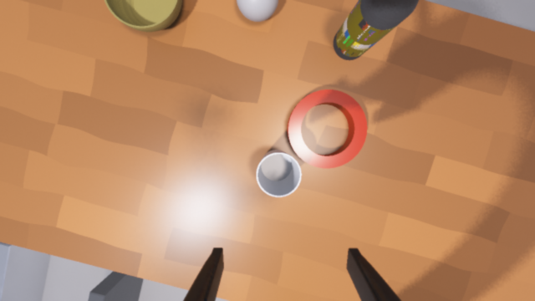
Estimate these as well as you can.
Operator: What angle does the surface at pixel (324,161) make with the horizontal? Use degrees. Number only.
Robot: 0
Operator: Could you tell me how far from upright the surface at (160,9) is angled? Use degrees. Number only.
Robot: 90
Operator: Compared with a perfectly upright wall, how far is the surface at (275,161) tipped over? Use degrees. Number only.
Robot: 90
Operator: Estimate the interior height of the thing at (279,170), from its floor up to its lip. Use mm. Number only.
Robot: 72
